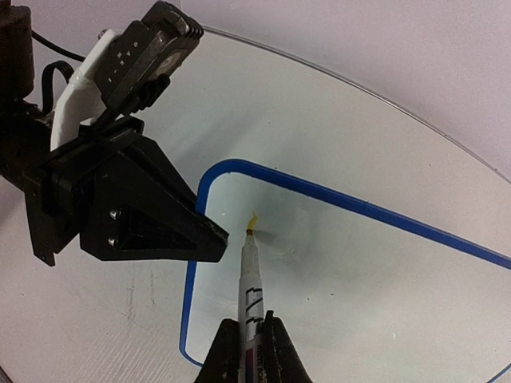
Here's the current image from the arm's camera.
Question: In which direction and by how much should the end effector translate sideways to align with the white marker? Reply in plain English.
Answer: With respect to the gripper tips, the lateral displacement of the white marker is 0.002m left.

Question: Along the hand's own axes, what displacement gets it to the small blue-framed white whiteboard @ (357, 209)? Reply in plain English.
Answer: The fingertips will meet the small blue-framed white whiteboard @ (357, 209) after a gripper-frame move of 0.049m right, 0.024m up and 0.047m forward.

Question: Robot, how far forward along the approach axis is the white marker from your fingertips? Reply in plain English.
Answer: The forward distance from the fingertips along the gripper's pointing direction to the white marker is 0.006m.

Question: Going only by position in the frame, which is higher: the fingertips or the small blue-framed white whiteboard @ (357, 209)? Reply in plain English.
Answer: In the frame, the small blue-framed white whiteboard @ (357, 209) appears higher than the fingertips.

